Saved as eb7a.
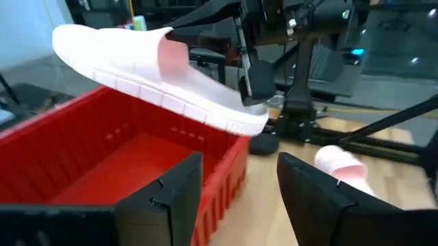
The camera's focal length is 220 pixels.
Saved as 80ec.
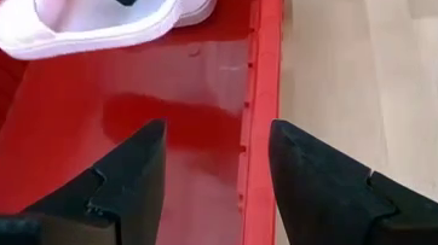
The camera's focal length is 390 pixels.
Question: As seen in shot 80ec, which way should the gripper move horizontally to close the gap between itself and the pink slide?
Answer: left

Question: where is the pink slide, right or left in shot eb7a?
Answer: left

